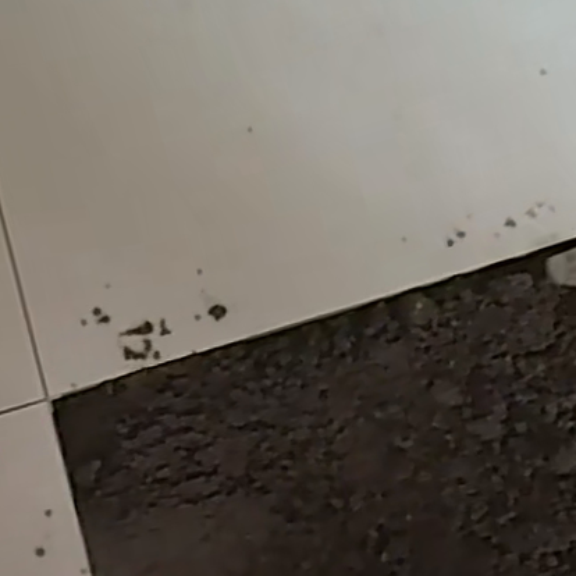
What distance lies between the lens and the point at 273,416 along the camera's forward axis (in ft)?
1.843

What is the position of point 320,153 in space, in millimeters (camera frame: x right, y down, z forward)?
(21, -90, 606)

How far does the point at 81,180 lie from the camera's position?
60.3 cm

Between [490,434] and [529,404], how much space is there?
3.2 centimetres

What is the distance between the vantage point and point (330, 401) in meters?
0.564

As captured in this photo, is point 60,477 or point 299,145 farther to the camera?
point 299,145

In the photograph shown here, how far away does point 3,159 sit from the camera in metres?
0.606

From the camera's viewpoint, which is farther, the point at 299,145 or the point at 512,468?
the point at 299,145

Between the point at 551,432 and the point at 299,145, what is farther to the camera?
the point at 299,145

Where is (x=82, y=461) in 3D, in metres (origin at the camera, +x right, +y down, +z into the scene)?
(-0.132, 0.112, 0.550)

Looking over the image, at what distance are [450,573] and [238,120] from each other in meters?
0.329

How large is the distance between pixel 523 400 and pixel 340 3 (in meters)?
0.303

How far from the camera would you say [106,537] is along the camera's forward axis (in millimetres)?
535

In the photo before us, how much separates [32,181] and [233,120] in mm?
145

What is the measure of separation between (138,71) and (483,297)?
0.934 ft

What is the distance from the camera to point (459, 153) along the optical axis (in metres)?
0.606

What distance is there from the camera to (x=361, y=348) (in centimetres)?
57.4

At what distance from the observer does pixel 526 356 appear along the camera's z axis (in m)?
0.567

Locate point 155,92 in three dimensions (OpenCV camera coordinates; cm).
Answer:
(-9.4, -13.5, 61.7)

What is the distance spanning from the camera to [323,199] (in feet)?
1.960

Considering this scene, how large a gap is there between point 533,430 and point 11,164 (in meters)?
0.390
